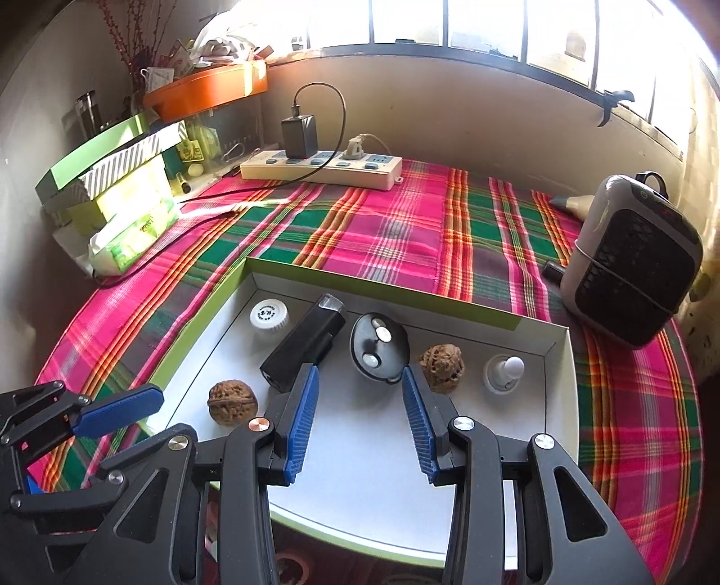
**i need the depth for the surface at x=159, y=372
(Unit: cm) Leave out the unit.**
13.2

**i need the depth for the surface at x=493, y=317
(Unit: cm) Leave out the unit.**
16.1

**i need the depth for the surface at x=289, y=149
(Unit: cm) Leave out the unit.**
36.4

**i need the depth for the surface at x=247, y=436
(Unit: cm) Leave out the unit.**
7.1

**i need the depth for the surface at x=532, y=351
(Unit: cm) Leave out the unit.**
16.7

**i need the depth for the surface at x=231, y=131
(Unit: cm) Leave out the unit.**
44.0

